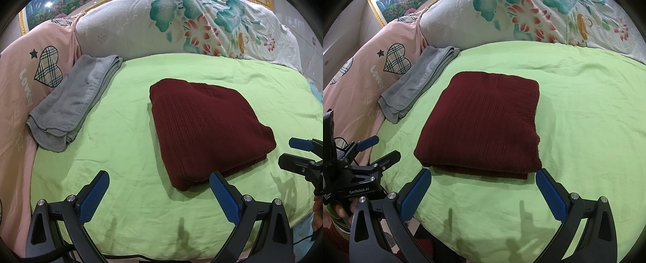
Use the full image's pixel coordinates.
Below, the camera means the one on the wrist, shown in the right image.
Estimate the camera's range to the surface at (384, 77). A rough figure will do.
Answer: 0.46 metres, roughly.
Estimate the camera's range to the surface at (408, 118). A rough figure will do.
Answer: 0.43 metres, roughly.
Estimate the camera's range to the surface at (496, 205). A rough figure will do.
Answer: 0.17 metres, roughly.
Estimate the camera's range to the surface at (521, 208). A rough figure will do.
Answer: 0.16 metres, roughly.
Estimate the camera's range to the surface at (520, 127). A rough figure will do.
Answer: 0.19 metres, roughly.
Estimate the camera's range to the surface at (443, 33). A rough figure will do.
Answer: 0.51 metres, roughly.
